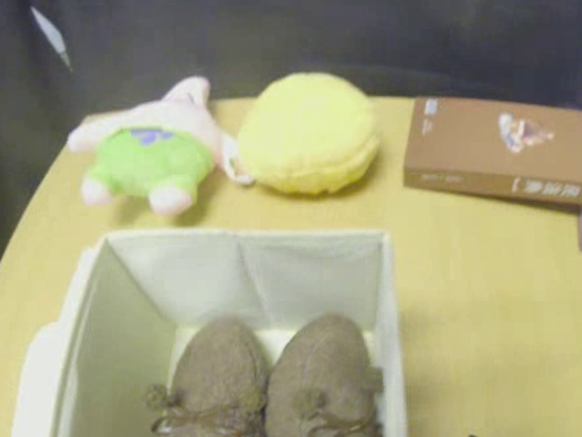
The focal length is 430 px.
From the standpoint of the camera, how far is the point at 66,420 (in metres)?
0.212

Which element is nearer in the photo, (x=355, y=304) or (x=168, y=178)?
(x=355, y=304)

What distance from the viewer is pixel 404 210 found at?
48.4 cm

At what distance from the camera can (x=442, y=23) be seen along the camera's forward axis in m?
0.681

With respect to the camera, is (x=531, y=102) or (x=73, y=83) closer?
(x=531, y=102)

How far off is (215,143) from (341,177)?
0.167m

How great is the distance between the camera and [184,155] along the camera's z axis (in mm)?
480

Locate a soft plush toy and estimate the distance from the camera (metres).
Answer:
(149, 149), 0.479 metres

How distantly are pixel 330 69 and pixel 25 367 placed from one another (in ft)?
2.495

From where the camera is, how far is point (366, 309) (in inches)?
12.11

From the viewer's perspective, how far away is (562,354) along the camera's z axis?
0.337 meters

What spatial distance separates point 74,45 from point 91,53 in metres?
0.055

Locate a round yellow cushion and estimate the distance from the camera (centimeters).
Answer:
(309, 132), 46.3 centimeters

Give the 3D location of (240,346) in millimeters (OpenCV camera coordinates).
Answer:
(-41, 109, 315)

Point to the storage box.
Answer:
(90,374)

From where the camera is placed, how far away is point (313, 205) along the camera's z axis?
0.500 m

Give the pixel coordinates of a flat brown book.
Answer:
[506,149]

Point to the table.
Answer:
[576,349]

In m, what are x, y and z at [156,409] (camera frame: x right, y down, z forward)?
(-0.118, 0.171, 0.310)

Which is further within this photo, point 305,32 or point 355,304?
point 305,32

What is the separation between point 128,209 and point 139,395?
12.24 inches

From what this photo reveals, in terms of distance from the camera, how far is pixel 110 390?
0.872ft
